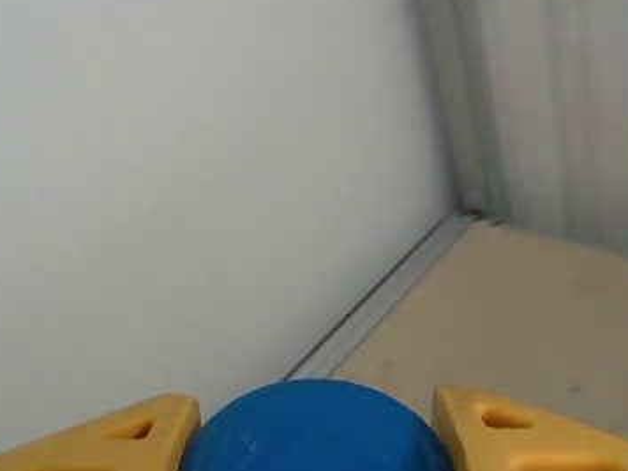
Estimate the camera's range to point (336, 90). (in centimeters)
Around 87.3 centimeters
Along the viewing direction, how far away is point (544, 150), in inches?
Around 36.8 inches
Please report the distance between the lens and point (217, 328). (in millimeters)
Around 826 millimeters
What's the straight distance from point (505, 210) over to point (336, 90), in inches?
Around 13.7 inches
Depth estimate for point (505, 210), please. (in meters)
Around 1.050 meters
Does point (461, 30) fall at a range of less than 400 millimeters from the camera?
No
